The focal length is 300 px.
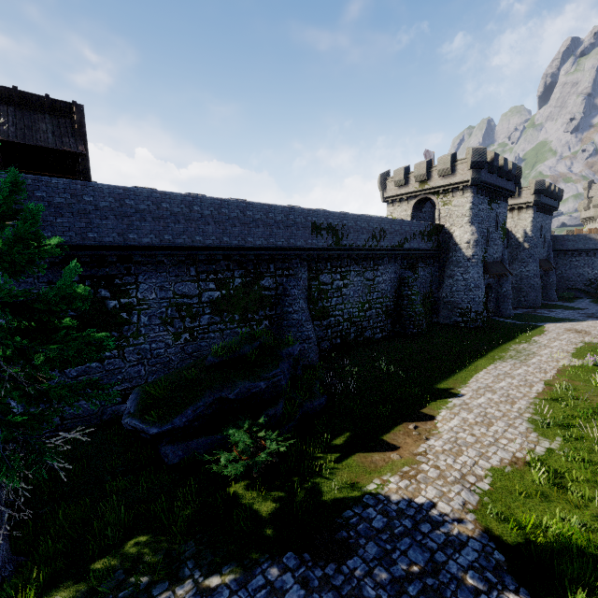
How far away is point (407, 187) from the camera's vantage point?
33.5 metres

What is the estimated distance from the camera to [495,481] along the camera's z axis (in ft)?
30.1

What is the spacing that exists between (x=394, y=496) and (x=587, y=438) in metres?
7.96

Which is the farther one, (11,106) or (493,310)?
(493,310)

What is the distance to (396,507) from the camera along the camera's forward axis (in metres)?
8.12

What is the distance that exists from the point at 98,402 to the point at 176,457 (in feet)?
20.5

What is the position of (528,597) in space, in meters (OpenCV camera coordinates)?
(4.60, 5.99, 6.00)

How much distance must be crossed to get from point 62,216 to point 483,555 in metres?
17.1

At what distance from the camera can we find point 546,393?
14.5 metres

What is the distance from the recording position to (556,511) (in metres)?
7.80

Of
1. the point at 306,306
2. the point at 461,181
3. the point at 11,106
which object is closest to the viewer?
the point at 11,106

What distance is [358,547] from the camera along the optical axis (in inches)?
276

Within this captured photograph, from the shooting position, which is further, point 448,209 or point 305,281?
point 448,209

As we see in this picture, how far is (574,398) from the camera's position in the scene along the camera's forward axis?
13.7 m

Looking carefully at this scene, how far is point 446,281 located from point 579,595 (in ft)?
92.5

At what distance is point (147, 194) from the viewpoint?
13695 mm

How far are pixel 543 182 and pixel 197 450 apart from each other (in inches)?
2008

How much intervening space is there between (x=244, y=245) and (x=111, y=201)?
6.53 metres

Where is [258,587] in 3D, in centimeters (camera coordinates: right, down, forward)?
(-84, 593, 615)

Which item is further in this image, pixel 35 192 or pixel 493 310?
pixel 493 310

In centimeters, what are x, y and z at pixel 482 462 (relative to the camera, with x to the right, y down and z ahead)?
(607, 542, 988)

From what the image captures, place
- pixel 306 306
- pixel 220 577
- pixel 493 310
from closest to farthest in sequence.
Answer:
pixel 220 577 → pixel 306 306 → pixel 493 310

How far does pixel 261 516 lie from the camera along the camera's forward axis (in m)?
7.88
